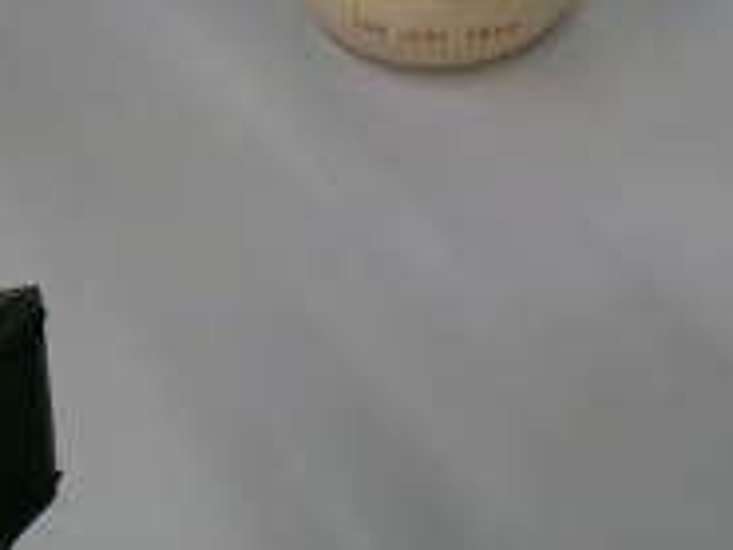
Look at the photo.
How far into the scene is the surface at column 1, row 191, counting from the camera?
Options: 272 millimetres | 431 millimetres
272 millimetres
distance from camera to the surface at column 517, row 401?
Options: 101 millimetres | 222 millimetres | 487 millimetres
222 millimetres
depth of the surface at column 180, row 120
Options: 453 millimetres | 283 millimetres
283 millimetres
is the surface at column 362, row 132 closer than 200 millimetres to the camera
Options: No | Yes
No
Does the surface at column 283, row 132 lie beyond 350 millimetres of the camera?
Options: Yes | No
No
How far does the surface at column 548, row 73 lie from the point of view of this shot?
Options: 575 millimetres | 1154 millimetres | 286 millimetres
286 millimetres
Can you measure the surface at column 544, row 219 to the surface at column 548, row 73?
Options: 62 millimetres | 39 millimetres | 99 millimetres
62 millimetres
